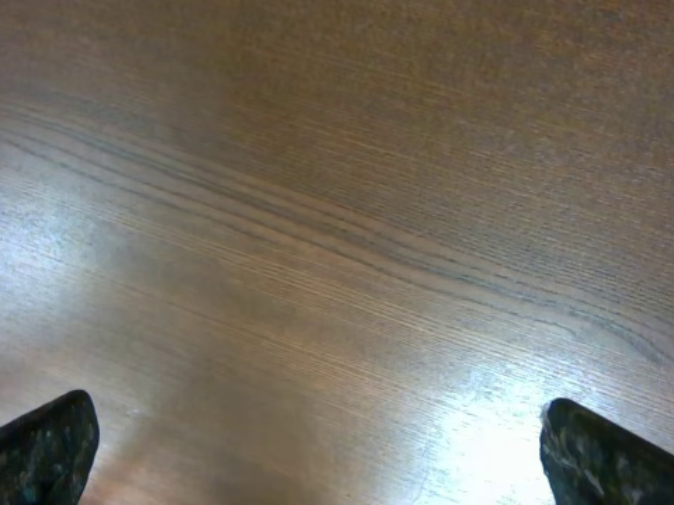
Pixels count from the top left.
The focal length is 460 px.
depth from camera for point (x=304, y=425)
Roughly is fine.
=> About 32 centimeters from the camera.
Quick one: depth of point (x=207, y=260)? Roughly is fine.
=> 29 centimeters, roughly.
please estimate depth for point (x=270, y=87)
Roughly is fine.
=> Close to 25 centimeters.
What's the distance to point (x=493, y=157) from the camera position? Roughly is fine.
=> About 24 centimeters from the camera.
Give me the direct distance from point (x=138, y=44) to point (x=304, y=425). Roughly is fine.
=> I'd say 27 centimeters.
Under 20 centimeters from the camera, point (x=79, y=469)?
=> yes
